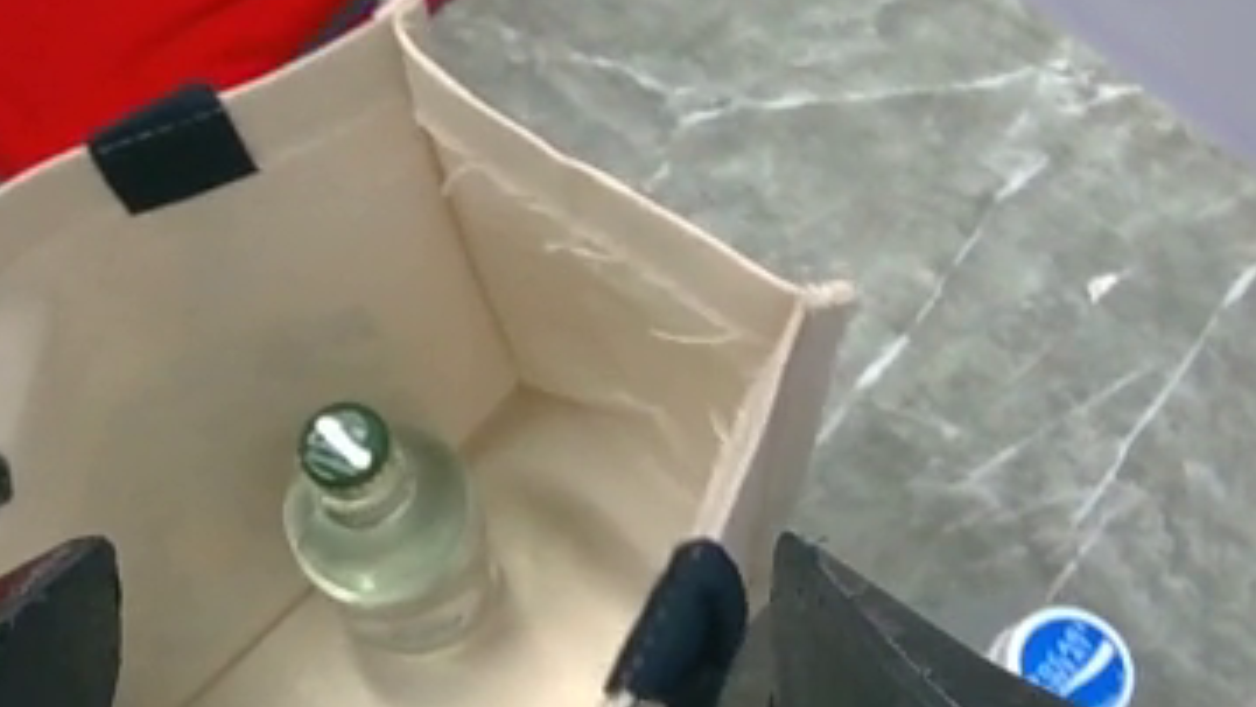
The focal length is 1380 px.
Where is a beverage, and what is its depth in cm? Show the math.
Location: (383, 509)
Opposite edges: (294, 549), (477, 503)
Span in the image = sqrt((477 - 294)**2 + (549 - 503)**2) = 189 px
Physical span ~ 6.2 cm
Depth = focal length * physical span / span in the image = 1380 * 6.2 / 189 = 45.3 cm
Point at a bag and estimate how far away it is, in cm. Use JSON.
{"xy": [285, 246], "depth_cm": 39.9}
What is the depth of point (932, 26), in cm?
63.8
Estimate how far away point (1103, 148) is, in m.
0.60
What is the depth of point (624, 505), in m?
0.56
